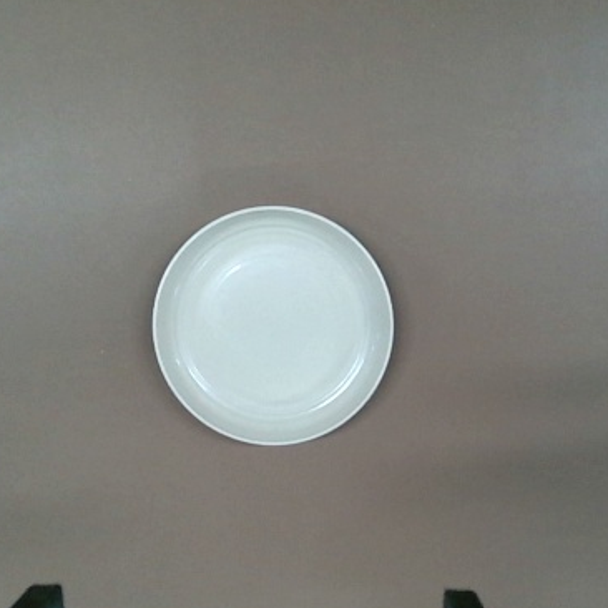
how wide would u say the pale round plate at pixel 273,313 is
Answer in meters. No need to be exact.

About 0.20 m, judging by the image.

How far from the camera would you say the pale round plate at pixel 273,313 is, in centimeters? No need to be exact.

55 cm.

